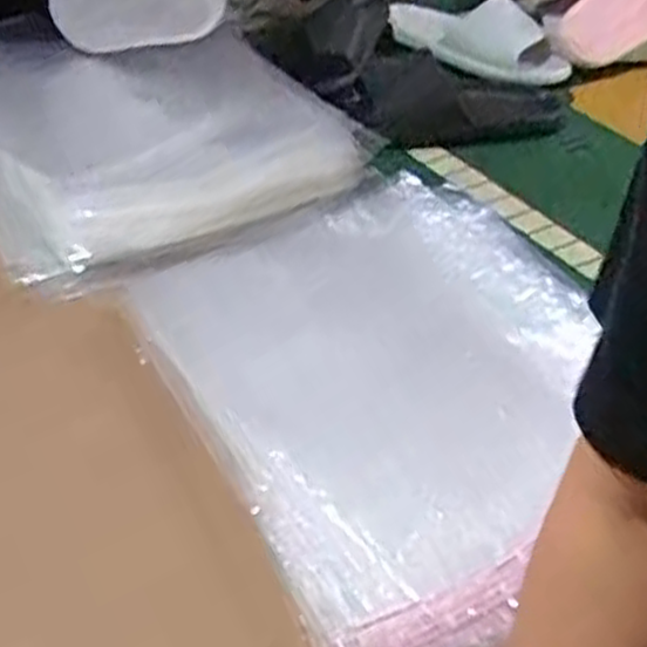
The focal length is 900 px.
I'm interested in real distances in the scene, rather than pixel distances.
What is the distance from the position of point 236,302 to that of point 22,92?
50.8 centimetres

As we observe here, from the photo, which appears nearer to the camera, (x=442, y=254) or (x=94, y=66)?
(x=442, y=254)

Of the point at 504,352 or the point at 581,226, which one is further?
the point at 581,226

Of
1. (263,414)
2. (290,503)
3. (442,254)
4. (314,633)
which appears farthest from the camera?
(442,254)

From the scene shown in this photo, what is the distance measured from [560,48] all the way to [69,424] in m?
0.809

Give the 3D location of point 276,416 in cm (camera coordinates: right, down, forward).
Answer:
(-3.8, 7.5, 72.1)

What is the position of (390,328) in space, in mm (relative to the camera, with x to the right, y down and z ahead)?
(58, 5, 784)

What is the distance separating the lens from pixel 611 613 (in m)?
0.386

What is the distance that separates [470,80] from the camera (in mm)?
1106

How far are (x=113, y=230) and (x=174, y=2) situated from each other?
0.327 metres

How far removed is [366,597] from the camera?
544 millimetres

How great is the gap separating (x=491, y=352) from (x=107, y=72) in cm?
67.2

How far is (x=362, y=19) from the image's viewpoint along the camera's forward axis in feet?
3.970

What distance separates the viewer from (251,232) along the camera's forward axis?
2.870 feet

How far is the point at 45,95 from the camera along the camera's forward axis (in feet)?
3.660

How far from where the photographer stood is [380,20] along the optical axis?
124.2cm

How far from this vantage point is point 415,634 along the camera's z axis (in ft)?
1.748

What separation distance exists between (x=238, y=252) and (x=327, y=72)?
1.164ft

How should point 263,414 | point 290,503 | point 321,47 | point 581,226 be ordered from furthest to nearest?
1. point 321,47
2. point 581,226
3. point 263,414
4. point 290,503

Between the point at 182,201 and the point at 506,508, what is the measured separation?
1.463ft

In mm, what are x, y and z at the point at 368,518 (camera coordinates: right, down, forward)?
(30, 128, 589)

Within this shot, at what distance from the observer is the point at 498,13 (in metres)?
1.172

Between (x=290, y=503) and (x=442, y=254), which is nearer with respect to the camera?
(x=290, y=503)
